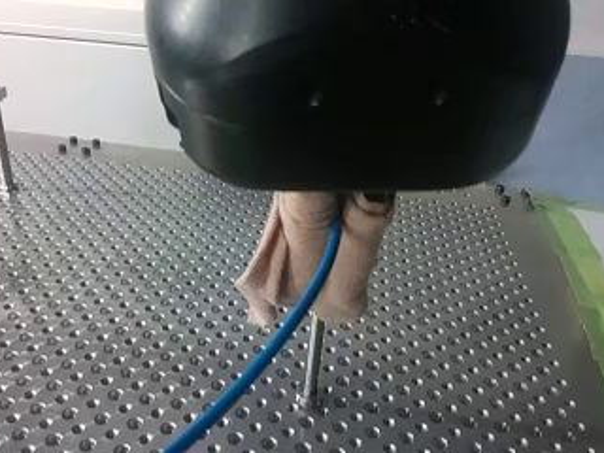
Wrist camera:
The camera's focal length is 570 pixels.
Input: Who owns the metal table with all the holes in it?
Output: I can't tell who owns the table from a photo.
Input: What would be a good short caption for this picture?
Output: Pinkish cloth and a blue cable beneath a black device over a perforated metal table.
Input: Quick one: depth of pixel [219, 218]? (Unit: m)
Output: 0.572
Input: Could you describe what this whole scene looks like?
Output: A large, rounded black piece of equipment fills the top of the view, with pinkish-beige cloth below it and a blue cable running down to the lower left. Underneath is a grey metal surface covered in rows of holes, with metal posts standing on it. Pale panels are in the background, and there is green tape on the right.
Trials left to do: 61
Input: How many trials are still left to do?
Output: There are 61 trials left to do.
